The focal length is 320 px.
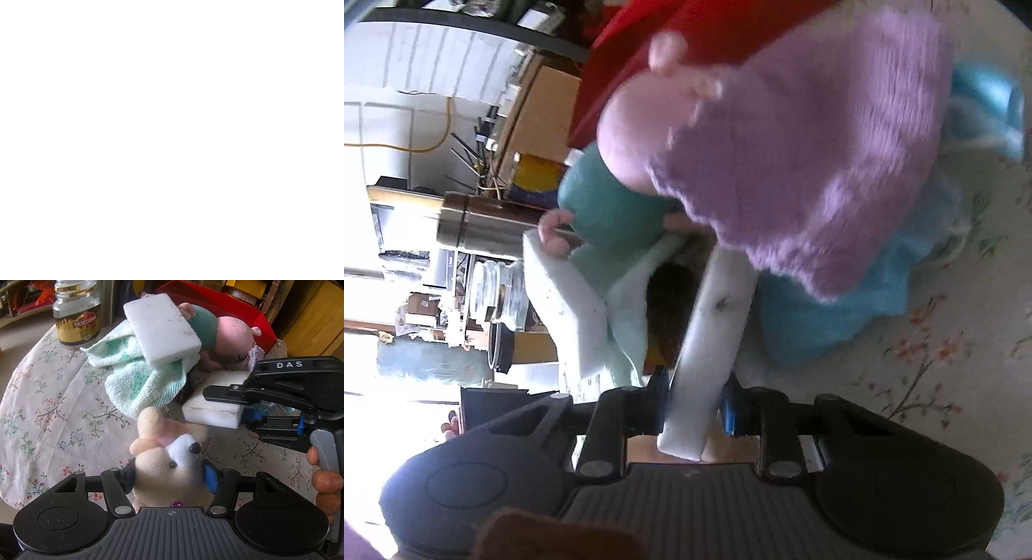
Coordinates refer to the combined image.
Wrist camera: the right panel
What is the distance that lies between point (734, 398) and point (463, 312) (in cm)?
207.4

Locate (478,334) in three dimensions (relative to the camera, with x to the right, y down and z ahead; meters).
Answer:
(-1.542, 0.252, 1.964)

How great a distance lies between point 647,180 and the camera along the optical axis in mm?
145

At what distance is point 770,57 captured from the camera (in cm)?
8.8

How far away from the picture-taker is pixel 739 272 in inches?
4.54

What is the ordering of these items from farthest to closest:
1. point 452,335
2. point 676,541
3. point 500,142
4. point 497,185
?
point 452,335
point 497,185
point 500,142
point 676,541

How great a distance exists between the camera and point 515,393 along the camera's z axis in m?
1.101

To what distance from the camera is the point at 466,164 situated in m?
0.941

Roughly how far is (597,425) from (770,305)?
10.1cm

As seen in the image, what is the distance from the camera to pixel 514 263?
30.4 centimetres

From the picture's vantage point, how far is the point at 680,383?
111 mm

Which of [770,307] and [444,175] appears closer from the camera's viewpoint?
[770,307]

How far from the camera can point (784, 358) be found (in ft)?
0.504

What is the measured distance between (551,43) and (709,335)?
0.683 meters

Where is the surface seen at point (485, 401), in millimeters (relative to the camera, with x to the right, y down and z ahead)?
(-741, 366, 946)

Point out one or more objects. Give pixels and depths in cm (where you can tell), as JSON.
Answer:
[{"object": "purple cloth", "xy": [809, 164]}, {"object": "steel flask", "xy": [486, 224], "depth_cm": 27.4}]

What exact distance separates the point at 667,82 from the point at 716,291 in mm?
97

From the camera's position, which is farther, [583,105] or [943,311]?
[583,105]
